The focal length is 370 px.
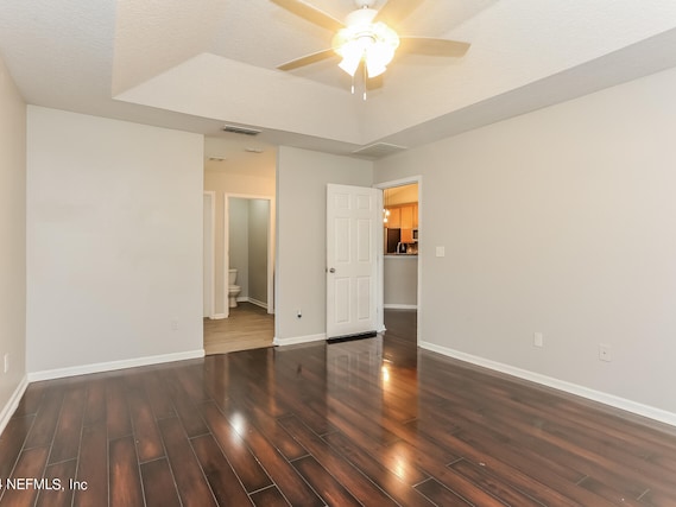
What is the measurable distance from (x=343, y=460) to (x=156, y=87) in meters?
3.33

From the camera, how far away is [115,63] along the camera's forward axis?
271 cm

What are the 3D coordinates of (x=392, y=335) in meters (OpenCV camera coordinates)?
(0.78, 1.17, 5.32)

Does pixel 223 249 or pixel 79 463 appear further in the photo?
pixel 223 249

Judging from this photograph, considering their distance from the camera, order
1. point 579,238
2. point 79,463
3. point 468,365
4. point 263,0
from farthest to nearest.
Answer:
1. point 468,365
2. point 579,238
3. point 263,0
4. point 79,463

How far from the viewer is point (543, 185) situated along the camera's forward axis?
3427 millimetres

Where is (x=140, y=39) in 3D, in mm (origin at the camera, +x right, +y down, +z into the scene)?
(-1341, -1454, 2544)

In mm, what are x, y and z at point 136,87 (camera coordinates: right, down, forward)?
(-1739, -1433, 3224)

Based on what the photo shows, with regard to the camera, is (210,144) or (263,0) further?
(210,144)

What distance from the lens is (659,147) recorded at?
2.71 m

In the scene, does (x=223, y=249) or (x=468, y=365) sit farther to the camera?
(x=223, y=249)

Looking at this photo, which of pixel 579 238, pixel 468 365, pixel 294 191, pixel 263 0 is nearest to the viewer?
pixel 263 0

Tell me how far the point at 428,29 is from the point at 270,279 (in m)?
4.99

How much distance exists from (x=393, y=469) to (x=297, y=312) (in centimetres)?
295

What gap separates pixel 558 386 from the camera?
3.29 meters

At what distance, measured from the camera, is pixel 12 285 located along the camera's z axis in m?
2.92

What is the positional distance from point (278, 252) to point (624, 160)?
3590mm

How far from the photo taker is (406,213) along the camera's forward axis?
9.95m

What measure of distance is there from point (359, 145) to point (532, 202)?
218 cm

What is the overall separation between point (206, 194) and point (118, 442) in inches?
177

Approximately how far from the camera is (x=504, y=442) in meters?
2.37

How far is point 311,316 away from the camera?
498cm

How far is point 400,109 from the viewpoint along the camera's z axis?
397 cm
